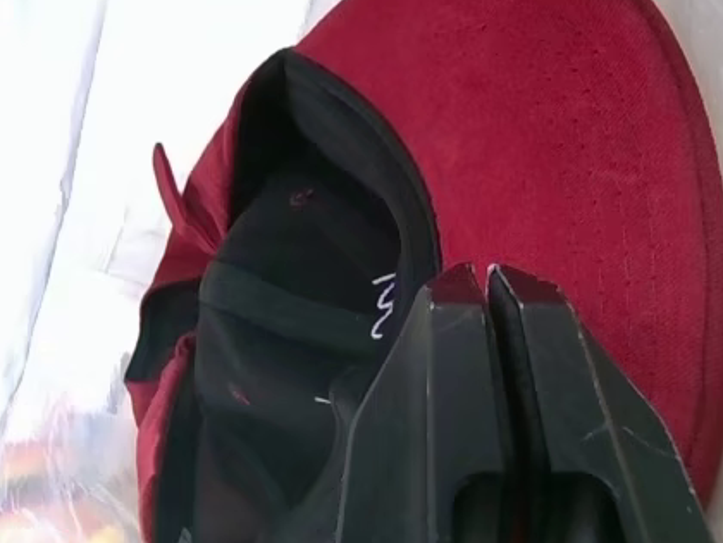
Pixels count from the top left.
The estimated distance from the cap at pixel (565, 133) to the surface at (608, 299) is 36 millimetres.
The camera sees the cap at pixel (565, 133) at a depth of 128 millimetres.
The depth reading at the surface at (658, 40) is 119 millimetres.
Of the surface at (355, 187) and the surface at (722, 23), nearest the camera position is the surface at (722, 23).
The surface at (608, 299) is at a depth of 112 millimetres.
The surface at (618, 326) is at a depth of 109 millimetres.
